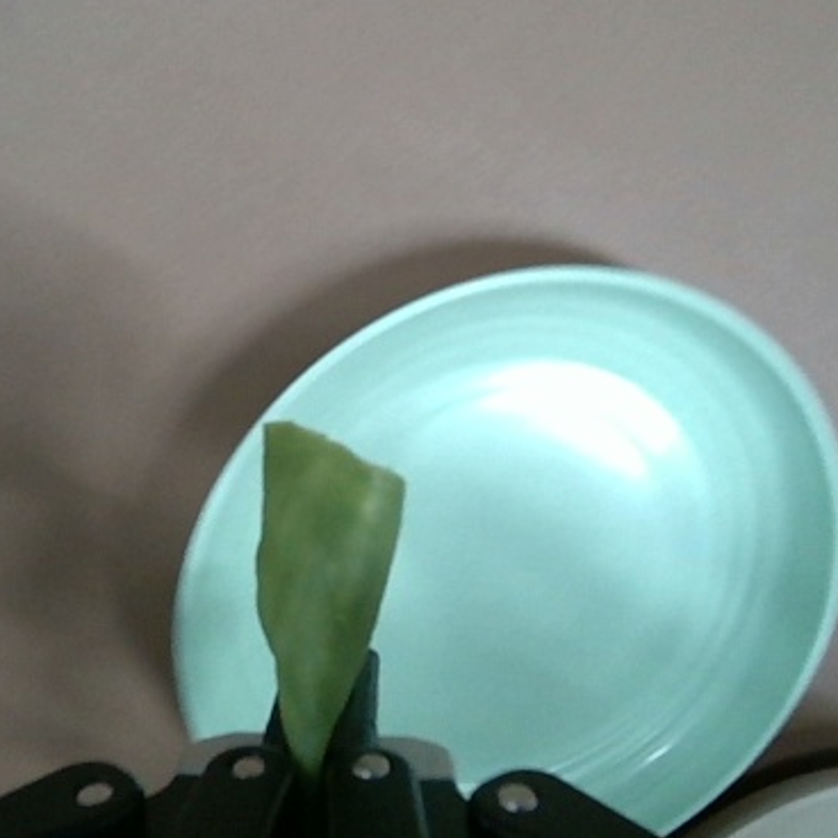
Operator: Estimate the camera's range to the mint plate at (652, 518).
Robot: About 257 millimetres
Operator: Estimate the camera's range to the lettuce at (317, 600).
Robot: About 125 millimetres
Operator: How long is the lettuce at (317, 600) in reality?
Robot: About 48 millimetres
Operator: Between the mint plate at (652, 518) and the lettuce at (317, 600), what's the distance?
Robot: About 158 millimetres
